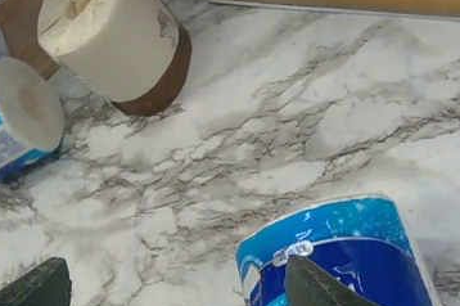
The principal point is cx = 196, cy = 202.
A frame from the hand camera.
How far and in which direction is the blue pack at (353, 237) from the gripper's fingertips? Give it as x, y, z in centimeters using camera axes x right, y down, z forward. 8.9, -0.1, 11.6
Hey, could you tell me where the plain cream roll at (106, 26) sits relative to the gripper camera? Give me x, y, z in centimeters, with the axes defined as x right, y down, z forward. -7.7, -14.9, 42.8
